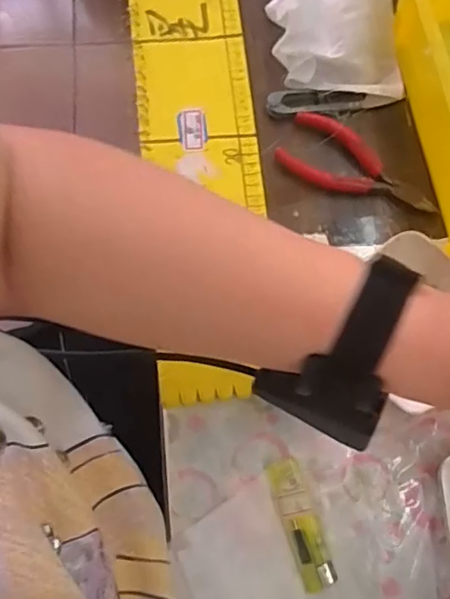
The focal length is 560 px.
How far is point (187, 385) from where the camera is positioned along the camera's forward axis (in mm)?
349

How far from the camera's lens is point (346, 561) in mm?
319

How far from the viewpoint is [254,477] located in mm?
342

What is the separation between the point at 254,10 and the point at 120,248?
0.963ft

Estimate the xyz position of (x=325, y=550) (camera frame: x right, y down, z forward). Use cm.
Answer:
(5.9, 14.9, 31.8)

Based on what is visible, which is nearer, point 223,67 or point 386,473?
point 386,473

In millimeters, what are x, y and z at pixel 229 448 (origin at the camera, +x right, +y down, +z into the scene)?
(3, 95, 350)

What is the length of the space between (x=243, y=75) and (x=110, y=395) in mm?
263

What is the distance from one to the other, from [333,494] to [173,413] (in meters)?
0.113

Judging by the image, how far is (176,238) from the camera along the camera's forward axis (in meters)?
0.249

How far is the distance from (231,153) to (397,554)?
0.935 feet

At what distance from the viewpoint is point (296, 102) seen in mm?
422

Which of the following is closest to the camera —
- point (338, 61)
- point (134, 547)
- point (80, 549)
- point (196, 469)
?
point (80, 549)

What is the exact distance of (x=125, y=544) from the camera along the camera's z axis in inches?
12.37

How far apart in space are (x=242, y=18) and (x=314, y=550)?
389 mm

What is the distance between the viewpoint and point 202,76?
42.1cm

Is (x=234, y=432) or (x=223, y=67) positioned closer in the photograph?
(x=234, y=432)

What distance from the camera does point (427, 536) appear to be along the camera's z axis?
32.5 centimetres

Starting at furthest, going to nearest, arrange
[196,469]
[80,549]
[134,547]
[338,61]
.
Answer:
[338,61]
[196,469]
[134,547]
[80,549]

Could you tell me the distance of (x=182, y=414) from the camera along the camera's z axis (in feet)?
1.173

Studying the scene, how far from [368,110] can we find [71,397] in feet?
0.961

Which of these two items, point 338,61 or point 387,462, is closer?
point 387,462

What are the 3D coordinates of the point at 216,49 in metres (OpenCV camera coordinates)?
(-0.005, -0.182, 0.430)
